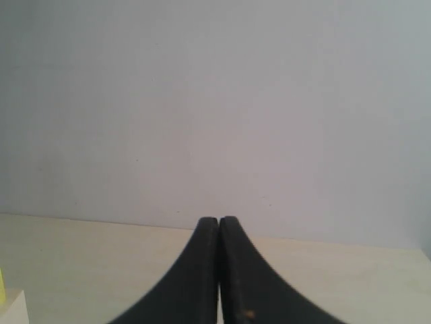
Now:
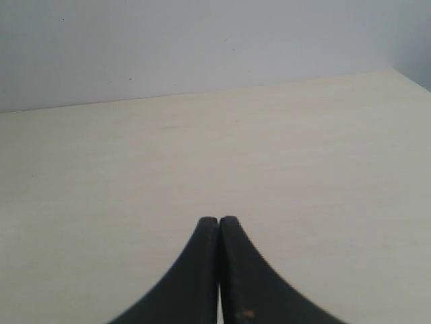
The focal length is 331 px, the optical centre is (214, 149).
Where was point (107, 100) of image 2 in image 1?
[155, 225]
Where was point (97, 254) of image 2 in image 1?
out of view
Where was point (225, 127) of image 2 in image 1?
hidden
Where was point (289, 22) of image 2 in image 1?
[322, 193]
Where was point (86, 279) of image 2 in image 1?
out of view
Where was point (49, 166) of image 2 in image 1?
[94, 291]
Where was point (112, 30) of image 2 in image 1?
[173, 174]
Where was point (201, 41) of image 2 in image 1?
[243, 194]
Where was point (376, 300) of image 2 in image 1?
out of view
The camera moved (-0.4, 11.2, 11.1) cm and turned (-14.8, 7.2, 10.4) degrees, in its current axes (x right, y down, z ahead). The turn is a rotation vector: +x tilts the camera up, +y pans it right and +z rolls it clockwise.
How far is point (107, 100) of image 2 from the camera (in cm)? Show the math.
In image 1: (155, 225)
Lens distortion: small
Without the rotation = (155, 225) rotated by (14.8, -7.2, -10.4) degrees = (120, 153)
Parallax in y = 153 - 100 = 53 px
Pixels from centre = 153 - 149 = 4 px
Depth = (focal length * move down - pixels from centre * move ahead) / parallax = (331 * 11.2 - 4 * 11.1) / 53 = (3707.2 - 44.4) / 53 = 3662.8 / 53 = 69.1 cm
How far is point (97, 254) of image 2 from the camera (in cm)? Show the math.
In image 1: out of view, so can't triangulate
Depth by eye: about 35.8 cm
